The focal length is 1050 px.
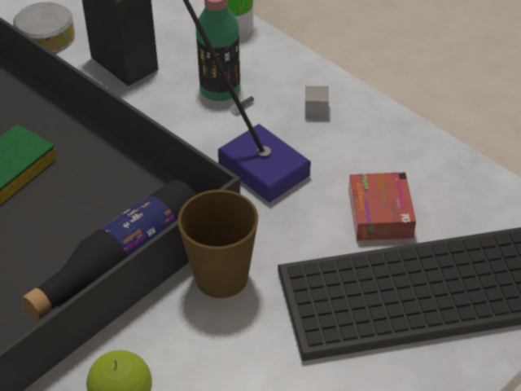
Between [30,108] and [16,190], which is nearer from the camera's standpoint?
[16,190]

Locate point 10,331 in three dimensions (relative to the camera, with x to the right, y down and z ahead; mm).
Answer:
(-275, 149, 1157)

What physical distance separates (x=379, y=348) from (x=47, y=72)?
601mm

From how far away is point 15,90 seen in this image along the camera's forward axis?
1442 millimetres

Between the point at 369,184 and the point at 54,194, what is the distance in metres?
0.390

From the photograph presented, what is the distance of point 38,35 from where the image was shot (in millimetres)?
1478

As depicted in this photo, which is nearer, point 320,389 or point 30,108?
point 320,389

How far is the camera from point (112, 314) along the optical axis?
3.810ft

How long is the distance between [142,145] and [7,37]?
273 millimetres

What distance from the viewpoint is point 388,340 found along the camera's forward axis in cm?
113.1

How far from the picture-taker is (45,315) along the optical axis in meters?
1.171

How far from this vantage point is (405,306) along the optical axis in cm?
115.7

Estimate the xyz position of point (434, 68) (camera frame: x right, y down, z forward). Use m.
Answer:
(0.403, -0.296, 2.436)

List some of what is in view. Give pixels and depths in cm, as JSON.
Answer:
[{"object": "bottle", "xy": [109, 247], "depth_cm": 115.4}, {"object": "can", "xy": [46, 24], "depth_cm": 149.3}]

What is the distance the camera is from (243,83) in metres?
1.452

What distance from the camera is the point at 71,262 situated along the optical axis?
114.8 centimetres

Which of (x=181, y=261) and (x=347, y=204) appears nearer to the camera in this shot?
(x=181, y=261)

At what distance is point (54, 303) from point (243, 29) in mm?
562
